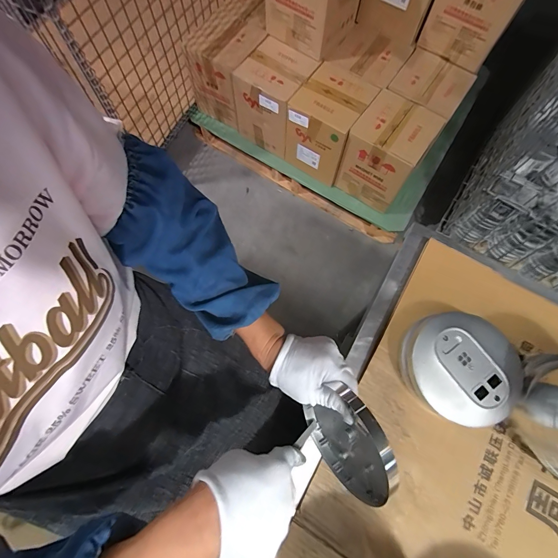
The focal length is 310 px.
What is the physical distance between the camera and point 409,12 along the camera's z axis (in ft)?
3.175

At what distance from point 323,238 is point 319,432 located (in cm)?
90.4

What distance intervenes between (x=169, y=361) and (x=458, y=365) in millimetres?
358

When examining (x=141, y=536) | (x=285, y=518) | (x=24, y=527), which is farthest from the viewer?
(x=24, y=527)

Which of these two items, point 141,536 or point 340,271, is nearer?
point 141,536

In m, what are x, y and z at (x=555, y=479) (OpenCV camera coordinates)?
(0.332, 0.241, 0.373)

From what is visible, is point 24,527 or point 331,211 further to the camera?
point 331,211

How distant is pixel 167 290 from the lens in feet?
1.463

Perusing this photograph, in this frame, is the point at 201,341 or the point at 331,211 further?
the point at 331,211

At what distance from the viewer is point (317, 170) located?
113.6 cm

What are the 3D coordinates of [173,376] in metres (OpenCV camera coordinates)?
(-0.137, 0.126, 0.403)

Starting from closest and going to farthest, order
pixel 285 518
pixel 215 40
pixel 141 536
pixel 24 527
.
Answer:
pixel 141 536, pixel 285 518, pixel 24 527, pixel 215 40

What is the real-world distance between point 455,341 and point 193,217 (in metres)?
0.346

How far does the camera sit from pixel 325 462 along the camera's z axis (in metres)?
0.386

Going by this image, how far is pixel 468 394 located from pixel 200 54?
121.0 cm

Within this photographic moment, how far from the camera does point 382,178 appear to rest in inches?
39.93

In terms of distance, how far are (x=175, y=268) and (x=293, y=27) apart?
1.017 m

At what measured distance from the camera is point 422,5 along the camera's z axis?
37.23 inches

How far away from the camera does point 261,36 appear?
1057 millimetres

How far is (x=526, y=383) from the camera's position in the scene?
0.392 metres

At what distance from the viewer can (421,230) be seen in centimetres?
50.8

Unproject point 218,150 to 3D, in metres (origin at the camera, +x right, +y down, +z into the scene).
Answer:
(-0.262, -0.553, 1.338)

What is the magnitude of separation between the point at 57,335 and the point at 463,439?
45.4cm
